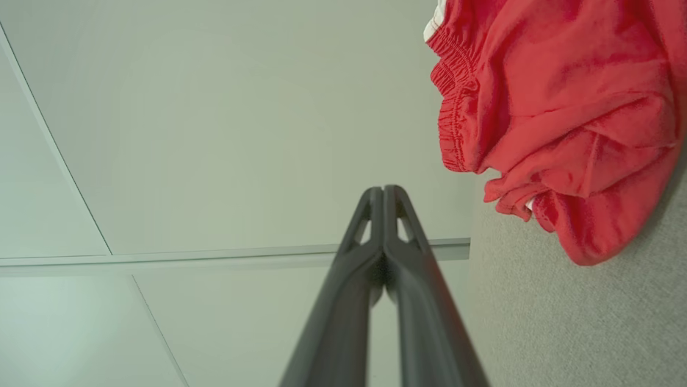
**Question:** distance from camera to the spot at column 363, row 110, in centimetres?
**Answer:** About 48.0 cm.

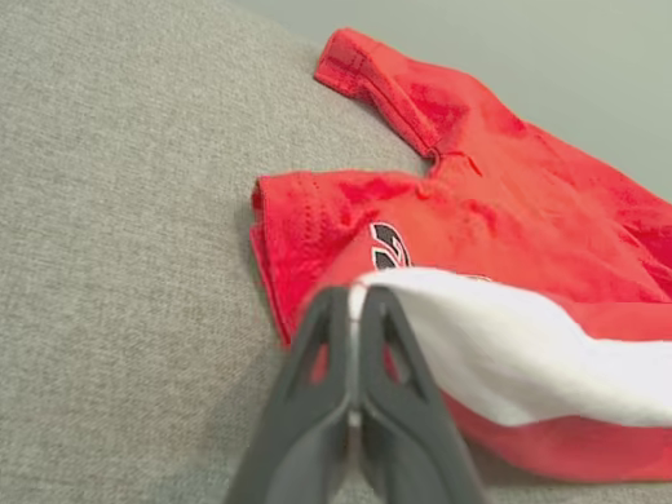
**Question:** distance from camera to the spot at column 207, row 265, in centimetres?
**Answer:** About 17.5 cm.

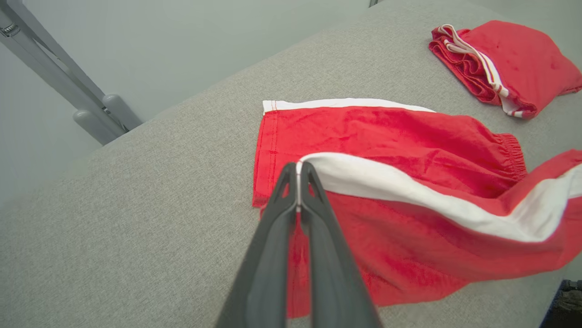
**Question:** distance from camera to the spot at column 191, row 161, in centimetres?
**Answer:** About 25.2 cm.

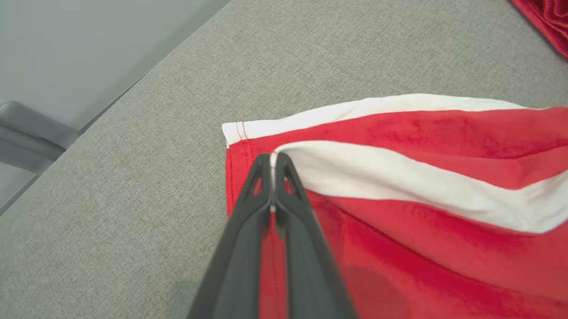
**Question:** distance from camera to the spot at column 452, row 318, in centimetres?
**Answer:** About 14.1 cm.

